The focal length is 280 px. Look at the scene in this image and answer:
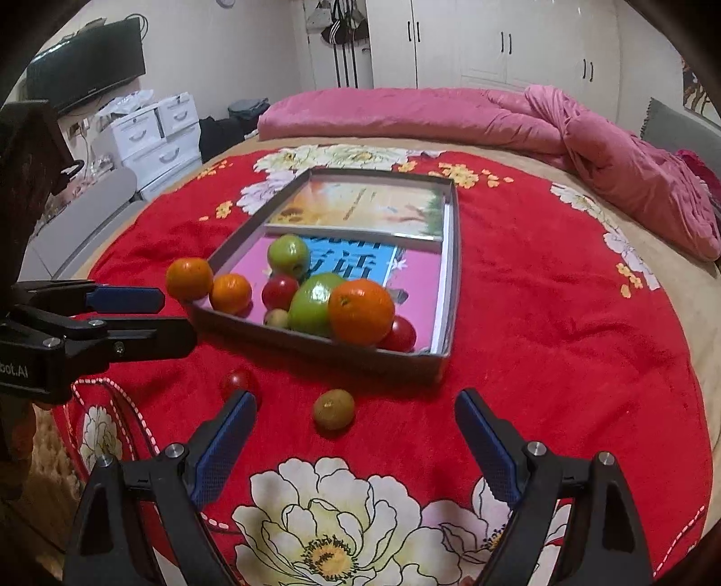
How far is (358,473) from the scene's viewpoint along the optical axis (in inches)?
5.66

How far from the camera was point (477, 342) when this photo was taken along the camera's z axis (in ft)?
0.637

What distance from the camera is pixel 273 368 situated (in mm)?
196

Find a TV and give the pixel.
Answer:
(86, 63)

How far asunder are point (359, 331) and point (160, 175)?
5.032 feet

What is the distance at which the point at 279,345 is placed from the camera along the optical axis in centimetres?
19.7

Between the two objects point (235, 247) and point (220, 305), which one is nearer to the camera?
point (220, 305)

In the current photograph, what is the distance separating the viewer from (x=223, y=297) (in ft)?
0.686

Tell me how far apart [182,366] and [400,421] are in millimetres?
178

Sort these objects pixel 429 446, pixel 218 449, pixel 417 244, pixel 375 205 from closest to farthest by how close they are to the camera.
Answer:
pixel 218 449
pixel 429 446
pixel 417 244
pixel 375 205

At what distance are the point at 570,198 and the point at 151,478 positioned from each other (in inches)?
22.09

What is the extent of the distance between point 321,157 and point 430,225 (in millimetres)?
319

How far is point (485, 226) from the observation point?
294mm

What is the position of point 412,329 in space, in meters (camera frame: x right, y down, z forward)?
(0.037, 0.009, 0.183)

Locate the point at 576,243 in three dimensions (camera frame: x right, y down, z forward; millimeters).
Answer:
(275, -90, 258)

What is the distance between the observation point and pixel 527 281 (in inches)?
8.98

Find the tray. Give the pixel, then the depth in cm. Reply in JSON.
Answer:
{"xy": [455, 253], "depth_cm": 23.7}

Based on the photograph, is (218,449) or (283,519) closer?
(218,449)

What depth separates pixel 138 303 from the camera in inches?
5.77
